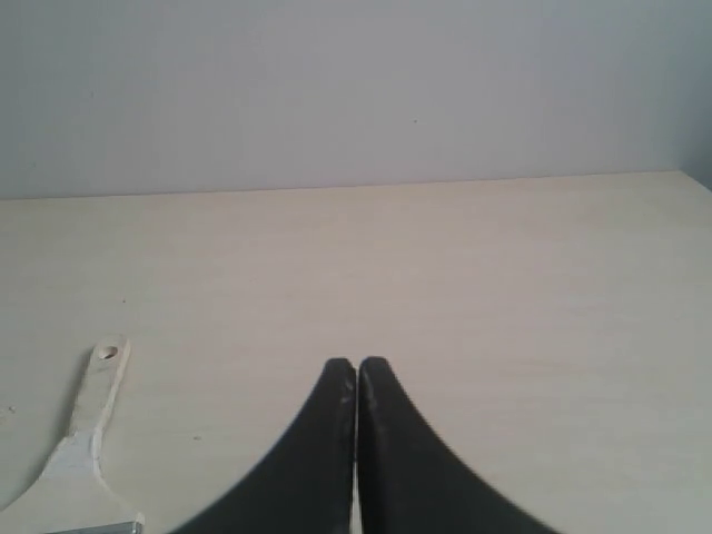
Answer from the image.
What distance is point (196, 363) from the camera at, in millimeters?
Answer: 417 mm.
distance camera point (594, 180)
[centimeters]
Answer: 69.0 cm.
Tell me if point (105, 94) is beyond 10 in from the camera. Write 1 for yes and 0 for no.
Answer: 1
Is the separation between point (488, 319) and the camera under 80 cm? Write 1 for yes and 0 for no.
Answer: 1
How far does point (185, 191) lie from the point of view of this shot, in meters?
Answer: 0.693 m.
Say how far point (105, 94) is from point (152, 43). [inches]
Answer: 3.3 in.
